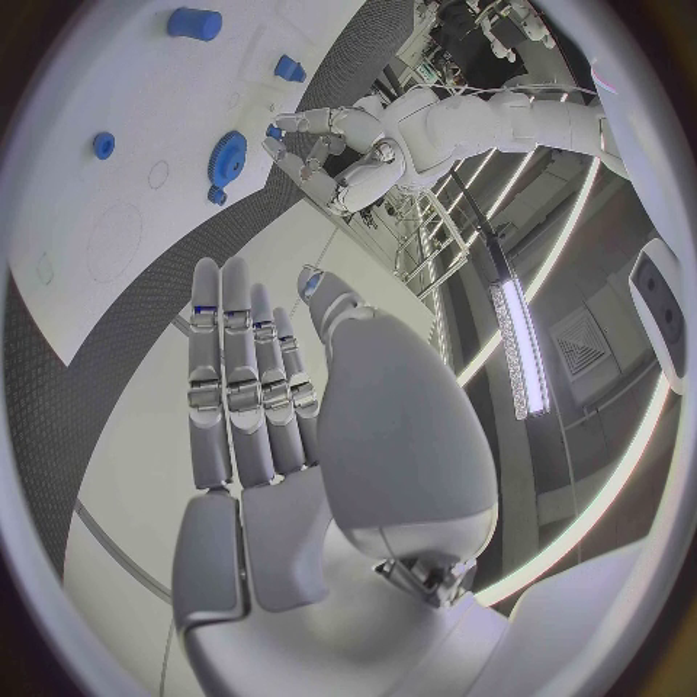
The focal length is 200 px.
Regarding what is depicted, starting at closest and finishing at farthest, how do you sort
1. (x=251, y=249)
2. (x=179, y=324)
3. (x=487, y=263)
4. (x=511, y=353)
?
(x=511, y=353), (x=179, y=324), (x=251, y=249), (x=487, y=263)

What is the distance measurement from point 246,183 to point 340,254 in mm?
837

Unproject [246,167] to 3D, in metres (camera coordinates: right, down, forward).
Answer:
(-0.148, -0.223, 0.232)

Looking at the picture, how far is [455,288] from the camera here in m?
2.223

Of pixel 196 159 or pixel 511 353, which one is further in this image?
pixel 511 353

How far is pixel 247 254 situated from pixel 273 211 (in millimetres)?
516

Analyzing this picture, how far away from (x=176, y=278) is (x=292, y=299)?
30.63 inches

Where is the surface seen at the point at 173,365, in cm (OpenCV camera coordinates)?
(-78.4, 6.6, 71.3)

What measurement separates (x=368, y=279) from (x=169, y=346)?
108.9cm

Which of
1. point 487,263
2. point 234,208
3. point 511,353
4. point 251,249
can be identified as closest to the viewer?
point 234,208

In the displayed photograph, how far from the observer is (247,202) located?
1.035ft

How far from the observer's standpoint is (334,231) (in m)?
1.053

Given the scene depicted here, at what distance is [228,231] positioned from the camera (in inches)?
12.39

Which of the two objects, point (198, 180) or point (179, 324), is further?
point (179, 324)

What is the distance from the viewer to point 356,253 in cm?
108.6

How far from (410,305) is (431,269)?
142.9 cm

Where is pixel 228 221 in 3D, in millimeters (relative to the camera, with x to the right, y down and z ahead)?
(-205, -184, 292)

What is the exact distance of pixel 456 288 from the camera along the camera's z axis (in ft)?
7.219

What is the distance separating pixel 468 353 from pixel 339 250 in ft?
5.574

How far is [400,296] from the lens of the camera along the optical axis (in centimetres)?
117.9

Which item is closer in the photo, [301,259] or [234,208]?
[234,208]

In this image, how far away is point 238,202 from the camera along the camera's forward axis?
0.285 m

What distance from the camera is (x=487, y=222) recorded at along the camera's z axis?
0.512m
